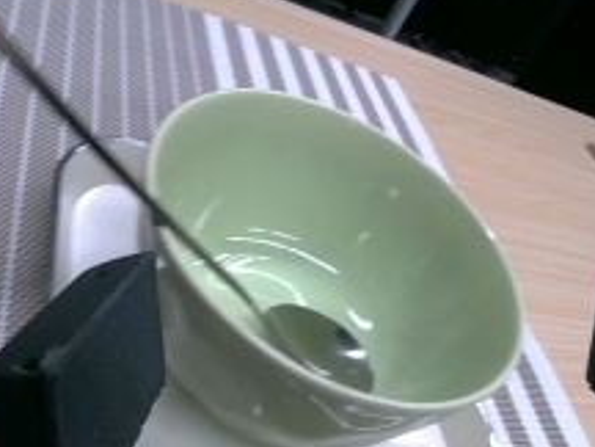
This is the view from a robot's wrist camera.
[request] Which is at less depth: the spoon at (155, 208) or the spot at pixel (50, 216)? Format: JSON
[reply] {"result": "spoon at (155, 208)"}
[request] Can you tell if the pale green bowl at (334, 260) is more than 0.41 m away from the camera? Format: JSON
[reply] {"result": false}
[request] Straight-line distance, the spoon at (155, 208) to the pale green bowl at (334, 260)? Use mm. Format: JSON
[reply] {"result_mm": 106}
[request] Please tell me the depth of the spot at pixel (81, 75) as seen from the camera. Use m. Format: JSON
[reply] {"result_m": 0.284}
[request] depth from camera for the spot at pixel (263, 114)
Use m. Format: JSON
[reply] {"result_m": 0.202}
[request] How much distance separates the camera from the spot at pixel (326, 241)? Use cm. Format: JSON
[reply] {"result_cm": 23.1}
